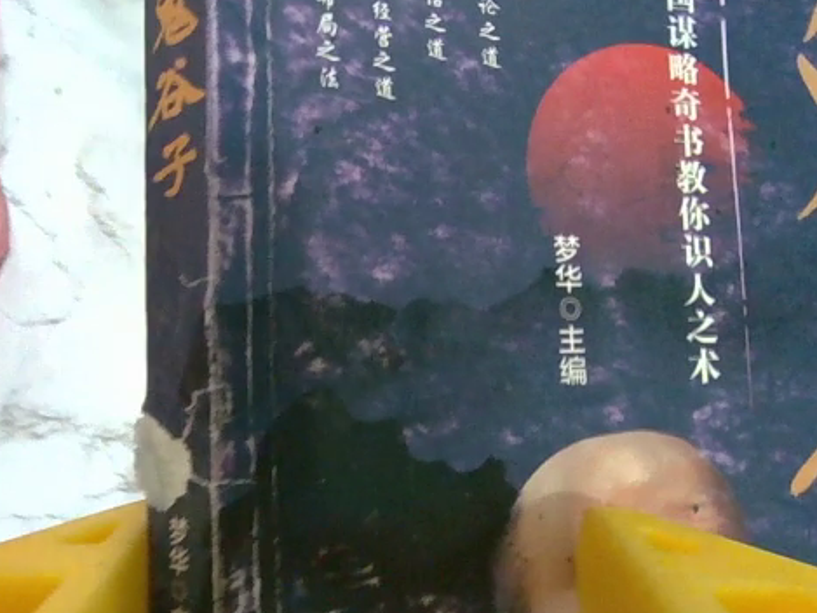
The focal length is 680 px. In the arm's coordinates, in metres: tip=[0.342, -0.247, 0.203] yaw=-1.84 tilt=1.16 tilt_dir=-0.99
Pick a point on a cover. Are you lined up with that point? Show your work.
Cover: pixel (518, 263)
Going straight down, the gripper lands at: (382, 542)
Gap right in the picture ≈ -0.004 m
Gap up in the picture ≈ 0.036 m
Picture right, in the arm's axes = (cos(yaw), sin(yaw)) = (cos(-1.84), sin(-1.84)) = (-0.266, -0.964)
Picture up, in the arm's axes = (-sin(yaw), cos(yaw)) = (0.964, -0.266)
Move = gap right * picture right + gap up * picture up = -0.004 * (-0.266, -0.964) + 0.036 * (0.964, -0.266) = (0.036, -0.006) m
New position = tip + move = (0.342, -0.247) + (0.036, -0.006) = (0.378, -0.253) m
Distance to move = sqrt(0.036^2 + (-0.006)^2) = 0.036 m
Lined up (within 0.02 m)? 0.036 >= 0.02, so no
